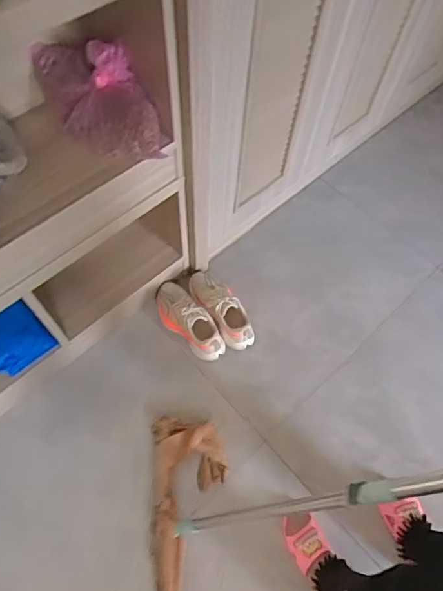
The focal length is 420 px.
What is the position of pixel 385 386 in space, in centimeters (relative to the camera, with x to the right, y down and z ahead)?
(46.1, 25.6, 119.3)

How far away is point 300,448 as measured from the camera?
3.716 ft

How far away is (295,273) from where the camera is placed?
1339mm

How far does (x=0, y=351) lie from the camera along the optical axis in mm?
1026

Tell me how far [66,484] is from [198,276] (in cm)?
66.4

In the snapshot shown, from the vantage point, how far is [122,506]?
106.5 centimetres

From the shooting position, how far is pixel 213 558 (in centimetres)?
100.6

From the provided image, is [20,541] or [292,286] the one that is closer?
[20,541]

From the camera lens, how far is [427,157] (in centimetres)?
167.6

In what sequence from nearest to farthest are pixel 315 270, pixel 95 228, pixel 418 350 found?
pixel 95 228
pixel 418 350
pixel 315 270

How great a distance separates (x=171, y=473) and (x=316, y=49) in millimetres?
1069

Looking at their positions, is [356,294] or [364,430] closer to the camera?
[364,430]

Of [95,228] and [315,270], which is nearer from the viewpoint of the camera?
[95,228]

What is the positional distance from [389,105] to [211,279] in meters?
0.952

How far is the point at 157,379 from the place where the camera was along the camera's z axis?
1.152 m

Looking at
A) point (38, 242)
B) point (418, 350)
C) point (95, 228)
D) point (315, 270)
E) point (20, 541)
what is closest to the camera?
point (38, 242)

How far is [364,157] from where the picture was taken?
5.237ft

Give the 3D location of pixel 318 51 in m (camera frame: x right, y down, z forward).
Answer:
(0.229, -0.577, 1.002)

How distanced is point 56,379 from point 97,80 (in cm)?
72.6

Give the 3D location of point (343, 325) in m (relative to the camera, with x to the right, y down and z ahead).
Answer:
(0.372, 0.091, 1.296)

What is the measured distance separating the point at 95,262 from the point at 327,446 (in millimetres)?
805

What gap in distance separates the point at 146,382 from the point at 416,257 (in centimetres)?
98.3

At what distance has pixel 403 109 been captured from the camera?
5.541ft
